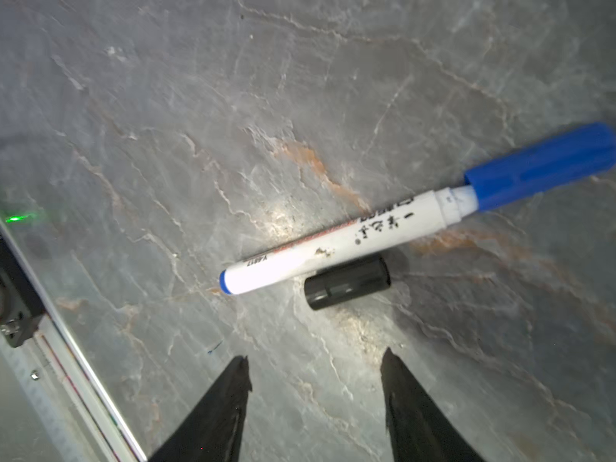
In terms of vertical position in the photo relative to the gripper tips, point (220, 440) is further down.
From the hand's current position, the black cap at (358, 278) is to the right.
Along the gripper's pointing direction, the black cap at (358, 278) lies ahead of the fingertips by 2 centimeters.
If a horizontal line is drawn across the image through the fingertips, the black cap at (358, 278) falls above it.
